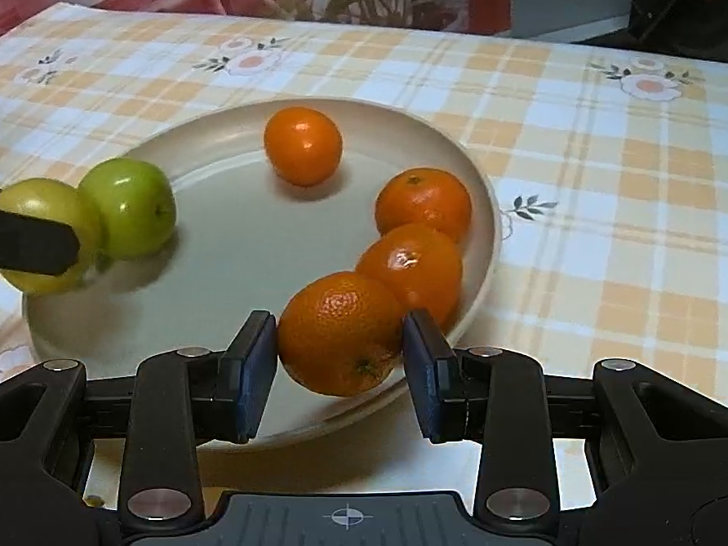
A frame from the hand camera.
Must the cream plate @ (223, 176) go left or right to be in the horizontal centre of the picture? Right.
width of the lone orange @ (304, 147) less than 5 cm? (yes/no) Yes.
